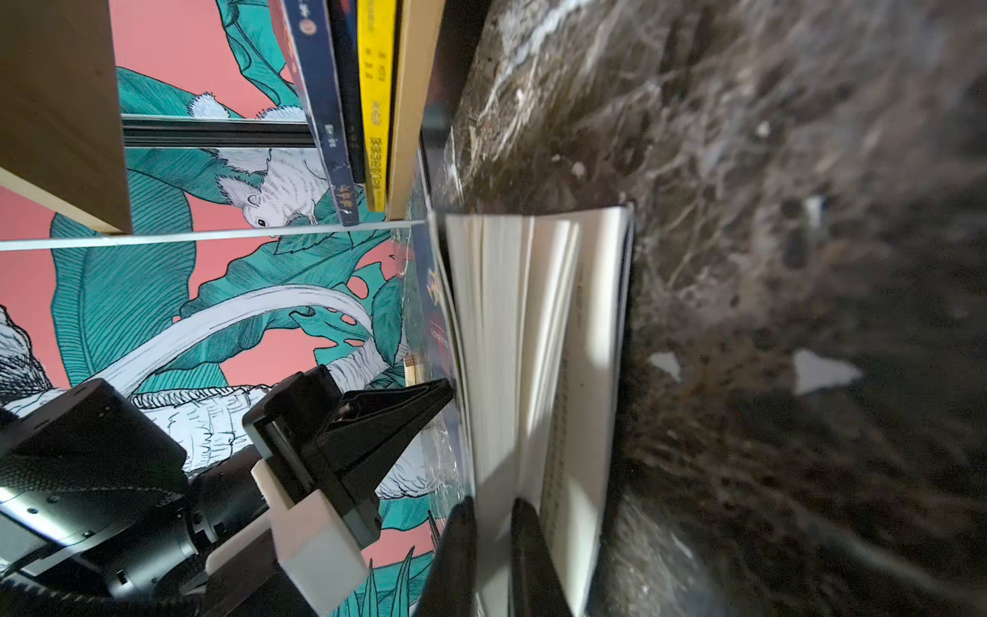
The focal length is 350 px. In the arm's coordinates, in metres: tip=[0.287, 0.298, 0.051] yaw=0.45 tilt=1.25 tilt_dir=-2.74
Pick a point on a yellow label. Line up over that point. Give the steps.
Yellow label: at (375, 58)
Where the gripper would land: (590, 483)
Gap right in the picture ≈ -0.099 m
Gap up in the picture ≈ 0.115 m
Picture right, in the arm's axes = (cos(yaw), sin(yaw)) = (cos(0.45), sin(0.45)) = (0.900, 0.435)
Picture up, in the arm's axes = (-sin(yaw), cos(yaw)) = (-0.435, 0.900)
Move = gap right × picture right + gap up × picture up = -0.099 × (0.900, 0.435) + 0.115 × (-0.435, 0.900) = (-0.139, 0.060) m
Target = tip + move = (0.287, 0.298) + (-0.139, 0.060) = (0.148, 0.358) m
Length of the move = √((-0.139)² + 0.060²) = 0.151 m
Lined up to begin with (within 0.02 m)? 0.151 ≥ 0.02, so no
